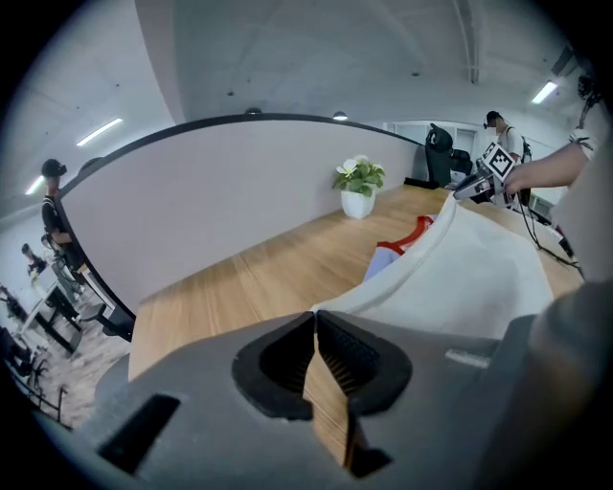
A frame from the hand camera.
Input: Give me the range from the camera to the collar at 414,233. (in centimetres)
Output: That's 25.8 cm.
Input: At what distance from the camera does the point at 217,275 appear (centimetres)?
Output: Depth: 22.0 cm.
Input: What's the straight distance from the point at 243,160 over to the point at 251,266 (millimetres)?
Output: Close to 183 mm.
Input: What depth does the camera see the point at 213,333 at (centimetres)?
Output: Maybe 13.4 cm.
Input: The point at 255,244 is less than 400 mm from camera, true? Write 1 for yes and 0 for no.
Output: 1
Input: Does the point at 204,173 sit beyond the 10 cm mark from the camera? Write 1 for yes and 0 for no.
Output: 1
